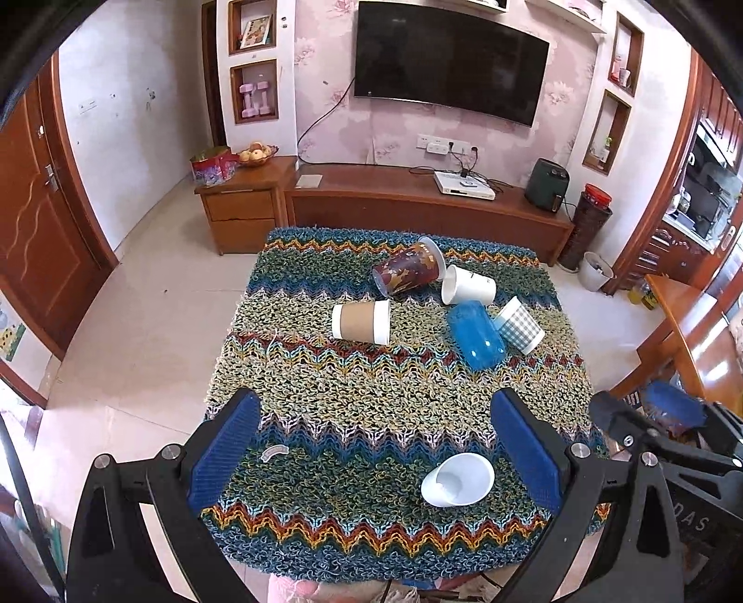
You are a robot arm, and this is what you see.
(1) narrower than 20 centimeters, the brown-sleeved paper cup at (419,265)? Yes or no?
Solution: yes
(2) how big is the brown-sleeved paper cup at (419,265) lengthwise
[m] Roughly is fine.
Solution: 0.13 meters
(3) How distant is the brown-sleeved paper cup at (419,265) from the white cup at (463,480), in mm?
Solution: 349 millimeters
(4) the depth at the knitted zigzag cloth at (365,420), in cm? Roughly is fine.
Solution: 37 centimeters
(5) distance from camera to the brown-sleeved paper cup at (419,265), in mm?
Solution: 487 millimeters
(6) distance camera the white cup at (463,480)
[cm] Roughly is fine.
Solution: 31 centimeters
